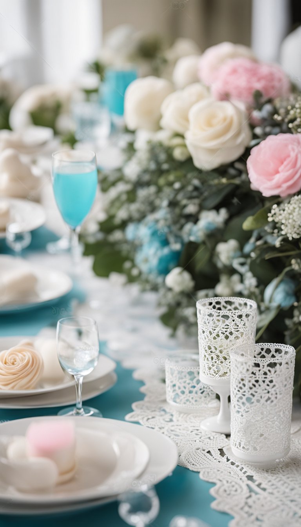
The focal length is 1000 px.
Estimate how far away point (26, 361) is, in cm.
116.9
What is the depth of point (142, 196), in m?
1.607
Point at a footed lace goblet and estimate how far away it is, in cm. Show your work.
Location: (218, 344)
Edges: (213, 430), (228, 297)
Size in pixels = sqrt((228 - 213)^2 + (430 - 297)^2) = 134 px
True size ≈ 15.0 cm
Distance = focal length * true size / size in pixels = 1000 * 15.0 / 134 = 111.9 cm
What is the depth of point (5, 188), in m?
1.724
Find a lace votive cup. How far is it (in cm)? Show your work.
Location: (261, 401)
Edges: (258, 462), (263, 343)
Size in pixels = sqrt((263 - 258)^2 + (462 - 343)^2) = 119 px
True size ≈ 12.4 cm
Distance = focal length * true size / size in pixels = 1000 * 12.4 / 119 = 104.2 cm
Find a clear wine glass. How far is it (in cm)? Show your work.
Location: (74, 191)
Edges: (74, 150), (75, 272)
Size in pixels = sqrt((75 - 74)^2 + (272 - 150)^2) = 122 px
True size ≈ 17.5 cm
Distance = focal length * true size / size in pixels = 1000 * 17.5 / 122 = 143.4 cm
